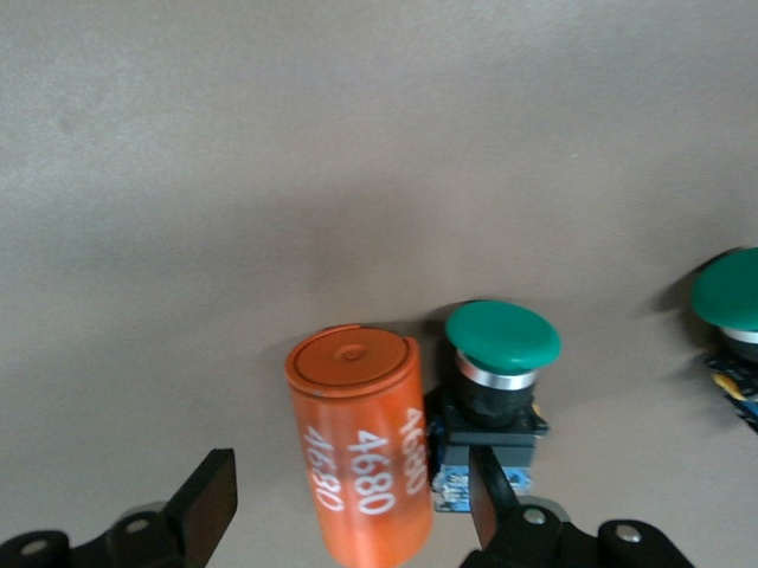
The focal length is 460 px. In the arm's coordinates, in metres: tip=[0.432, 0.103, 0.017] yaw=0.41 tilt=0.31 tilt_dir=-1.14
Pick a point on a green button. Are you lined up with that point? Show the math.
Green button: pixel (498, 398)
Spot straight below the gripper: (353, 462)
Error right in the image: about 0.051 m
Error up in the image: about 0.026 m
Image right, in the arm's axes = (cos(yaw), sin(yaw)) = (cos(0.41), sin(0.41)) = (0.917, 0.399)
Image up, in the arm's axes = (-sin(yaw), cos(yaw)) = (-0.399, 0.917)
Move = error right * image right + error up * image up = 0.051 * (0.917, 0.399) + 0.026 * (-0.399, 0.917) = (0.036, 0.044) m
Goal = tip + move = (0.432, 0.103) + (0.036, 0.044) = (0.468, 0.147) m
Length of the move = sqrt(0.036^2 + 0.044^2) = 0.057 m
Lined up (within 0.02 m)? 0.057 >= 0.02, so no
